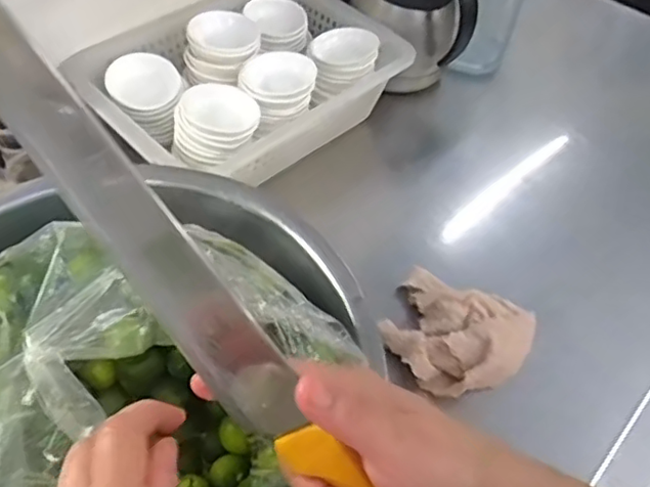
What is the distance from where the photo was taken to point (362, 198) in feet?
2.58

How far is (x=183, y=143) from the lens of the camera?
58.1 centimetres

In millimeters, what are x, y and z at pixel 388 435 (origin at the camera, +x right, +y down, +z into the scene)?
(25, 76, 258)

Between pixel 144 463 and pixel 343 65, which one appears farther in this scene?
pixel 343 65

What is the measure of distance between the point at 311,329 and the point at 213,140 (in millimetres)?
271

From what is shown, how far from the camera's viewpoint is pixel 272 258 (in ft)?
1.62

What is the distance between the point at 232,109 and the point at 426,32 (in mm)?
277

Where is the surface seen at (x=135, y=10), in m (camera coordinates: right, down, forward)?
(-0.219, -0.269, 0.707)

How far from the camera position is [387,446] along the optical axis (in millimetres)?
257

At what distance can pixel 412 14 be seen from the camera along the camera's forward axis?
714 mm

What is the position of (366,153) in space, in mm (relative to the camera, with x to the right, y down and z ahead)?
(50, -110, 770)

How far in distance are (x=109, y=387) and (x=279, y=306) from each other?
132 mm

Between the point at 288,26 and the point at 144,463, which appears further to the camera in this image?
the point at 288,26

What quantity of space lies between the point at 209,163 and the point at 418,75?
32.2cm

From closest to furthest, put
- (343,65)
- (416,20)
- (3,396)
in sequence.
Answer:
(3,396) → (343,65) → (416,20)

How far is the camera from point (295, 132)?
618mm

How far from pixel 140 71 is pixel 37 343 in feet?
1.29

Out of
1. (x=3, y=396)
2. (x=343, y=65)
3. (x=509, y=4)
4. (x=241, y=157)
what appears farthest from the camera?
(x=509, y=4)

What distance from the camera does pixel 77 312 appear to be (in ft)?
1.09

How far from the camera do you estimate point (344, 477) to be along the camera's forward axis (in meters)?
0.28

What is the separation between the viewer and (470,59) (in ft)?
2.71

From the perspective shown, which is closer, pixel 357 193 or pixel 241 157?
pixel 241 157

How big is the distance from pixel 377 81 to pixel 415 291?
24.1 centimetres
